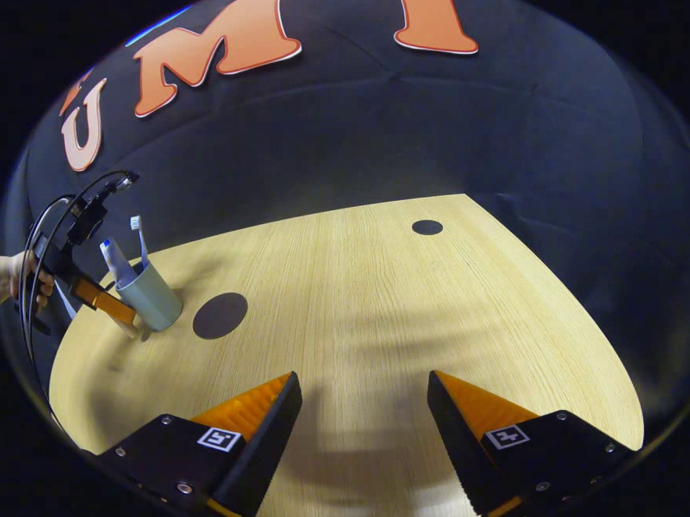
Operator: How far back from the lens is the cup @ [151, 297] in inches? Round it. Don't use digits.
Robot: twelve inches
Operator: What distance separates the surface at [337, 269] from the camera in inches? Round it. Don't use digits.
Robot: fifteen inches
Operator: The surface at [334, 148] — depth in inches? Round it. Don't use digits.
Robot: seventeen inches
